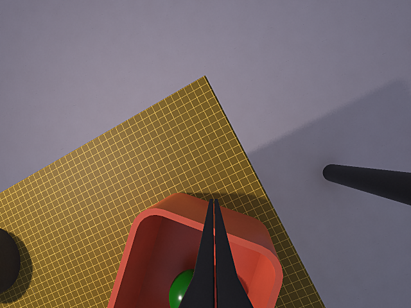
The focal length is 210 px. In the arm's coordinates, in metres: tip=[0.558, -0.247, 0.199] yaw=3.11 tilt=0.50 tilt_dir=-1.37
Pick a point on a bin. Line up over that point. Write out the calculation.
Bin: at (177, 250)
Spot straight below the gripper: (227, 178)
Gap right in the picture ≈ -0.071 m
Gap up in the picture ≈ -0.100 m
Picture right, in the arm's axes = (cos(yaw), sin(yaw)) = (cos(3.11), sin(3.11)) = (-1.000, 0.032)
Picture up, in the arm's axes = (-sin(yaw), cos(yaw)) = (-0.032, -1.000)
Move = gap right · picture right + gap up · picture up = -0.071 · (-1.000, 0.032) + (-0.100) · (-0.032, -1.000) = (0.074, 0.098) m
Goal = tip + move = (0.558, -0.247) + (0.074, 0.098) = (0.632, -0.149) m
Length of the move = √(0.074² + 0.098²) = 0.123 m
Lined up to begin with (within 0.02 m)? 0.123 ≥ 0.02, so no
